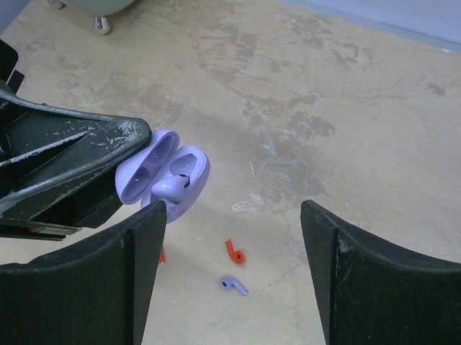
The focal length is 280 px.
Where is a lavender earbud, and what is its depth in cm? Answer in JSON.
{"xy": [227, 282], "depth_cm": 32.1}
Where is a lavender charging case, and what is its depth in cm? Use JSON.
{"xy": [160, 161], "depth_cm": 15.9}
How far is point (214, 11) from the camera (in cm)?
46.5
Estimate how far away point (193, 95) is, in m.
0.416
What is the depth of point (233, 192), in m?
0.362
